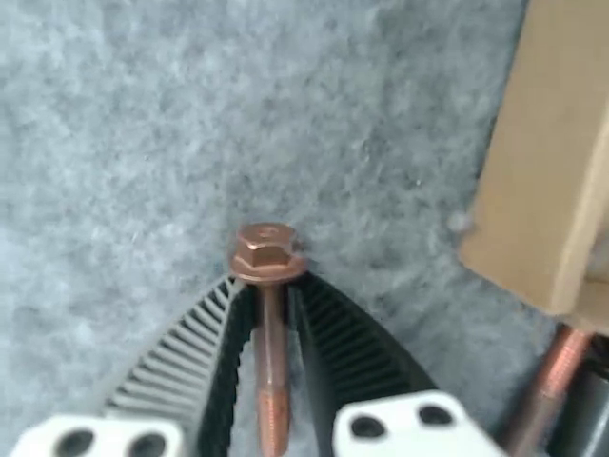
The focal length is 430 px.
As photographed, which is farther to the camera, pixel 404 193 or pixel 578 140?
pixel 404 193

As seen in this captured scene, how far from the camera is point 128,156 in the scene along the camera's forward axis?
11.0 cm

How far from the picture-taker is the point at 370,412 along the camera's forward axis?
0.244 feet

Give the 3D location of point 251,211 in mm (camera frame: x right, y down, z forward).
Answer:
(-14, -6, 114)

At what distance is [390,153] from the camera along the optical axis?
0.111m

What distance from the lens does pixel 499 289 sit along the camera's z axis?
0.402 feet

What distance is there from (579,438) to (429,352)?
0.190 feet

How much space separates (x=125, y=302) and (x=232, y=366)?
41 mm

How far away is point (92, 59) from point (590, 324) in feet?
0.418

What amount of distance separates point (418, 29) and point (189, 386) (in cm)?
9.5

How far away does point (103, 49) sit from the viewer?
0.104m

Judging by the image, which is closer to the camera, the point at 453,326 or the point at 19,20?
the point at 19,20

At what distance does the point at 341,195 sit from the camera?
114 millimetres

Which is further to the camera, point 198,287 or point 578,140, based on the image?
point 198,287

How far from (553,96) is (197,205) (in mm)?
87

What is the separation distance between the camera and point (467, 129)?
0.110m

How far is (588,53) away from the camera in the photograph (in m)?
0.084

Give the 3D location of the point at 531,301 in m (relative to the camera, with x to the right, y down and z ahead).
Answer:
(0.047, 0.014, 0.090)

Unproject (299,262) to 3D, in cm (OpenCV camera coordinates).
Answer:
(-0.1, 0.8, 10.8)

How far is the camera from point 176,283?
4.67 inches

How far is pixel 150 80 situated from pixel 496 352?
121 millimetres
